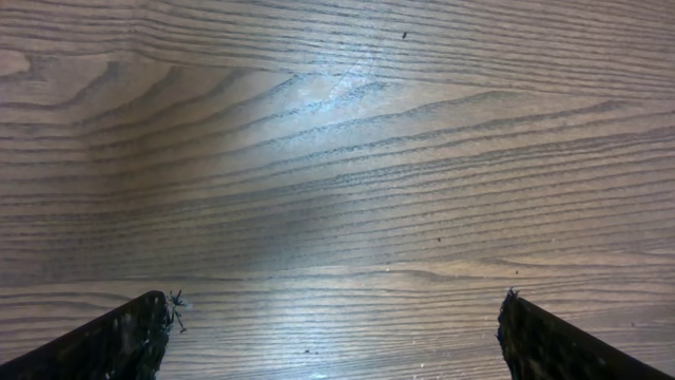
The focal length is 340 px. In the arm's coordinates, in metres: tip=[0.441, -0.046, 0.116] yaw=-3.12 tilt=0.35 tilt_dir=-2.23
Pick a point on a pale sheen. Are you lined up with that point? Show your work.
Pale sheen: at (348, 95)
Spot straight below the gripper: (292, 209)
Error right in the picture ≈ 0.035 m
Error up in the picture ≈ 0.069 m
Picture right, in the arm's axes = (cos(yaw), sin(yaw)) = (cos(-3.12), sin(-3.12)) = (-1.000, -0.022)
Picture up, in the arm's axes = (-sin(yaw), cos(yaw)) = (0.022, -1.000)
Move = error right × picture right + error up × picture up = 0.035 × (-1.000, -0.022) + 0.069 × (0.022, -1.000) = (-0.033, -0.070) m
Goal = tip + move = (0.441, -0.046) + (-0.033, -0.070) = (0.408, -0.116) m
Length of the move = √((-0.033)² + (-0.070)²) = 0.077 m
Lined up (within 0.02 m)? 0.077 ≥ 0.02, so no
